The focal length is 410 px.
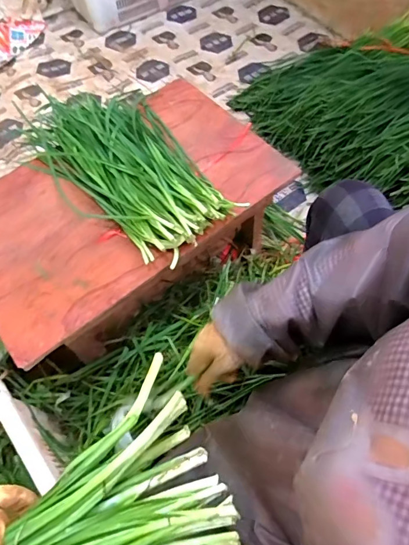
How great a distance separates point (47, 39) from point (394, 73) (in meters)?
1.164

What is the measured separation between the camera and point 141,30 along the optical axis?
4.778 feet

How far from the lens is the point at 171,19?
1481mm

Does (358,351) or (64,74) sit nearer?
(358,351)

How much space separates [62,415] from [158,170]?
19.45 inches

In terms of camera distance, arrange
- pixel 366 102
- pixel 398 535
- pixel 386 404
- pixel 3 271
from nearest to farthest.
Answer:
1. pixel 398 535
2. pixel 386 404
3. pixel 3 271
4. pixel 366 102

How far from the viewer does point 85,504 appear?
31.8 centimetres

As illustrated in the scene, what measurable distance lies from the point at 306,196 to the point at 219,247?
360 mm

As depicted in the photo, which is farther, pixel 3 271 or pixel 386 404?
pixel 3 271

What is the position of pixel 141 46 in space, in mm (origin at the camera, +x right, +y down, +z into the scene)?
(-216, -773, 1399)

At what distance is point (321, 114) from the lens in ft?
3.557

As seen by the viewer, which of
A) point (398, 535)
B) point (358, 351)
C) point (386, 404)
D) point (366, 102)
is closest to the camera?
point (398, 535)

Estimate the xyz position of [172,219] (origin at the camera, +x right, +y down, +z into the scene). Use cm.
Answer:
(-5.3, -8.7, 67.3)

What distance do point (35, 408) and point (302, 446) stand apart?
1.948 ft

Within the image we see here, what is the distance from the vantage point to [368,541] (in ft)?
0.789

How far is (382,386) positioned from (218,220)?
1.433ft

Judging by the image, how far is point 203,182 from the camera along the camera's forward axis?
2.349 ft

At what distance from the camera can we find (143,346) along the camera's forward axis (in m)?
0.764

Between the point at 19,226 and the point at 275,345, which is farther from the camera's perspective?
the point at 19,226

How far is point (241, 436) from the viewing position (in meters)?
0.476

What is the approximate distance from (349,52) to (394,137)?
333 millimetres

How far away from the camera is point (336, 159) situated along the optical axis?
3.500 feet

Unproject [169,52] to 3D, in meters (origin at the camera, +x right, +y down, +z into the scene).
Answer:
(-0.120, -0.755, 1.398)
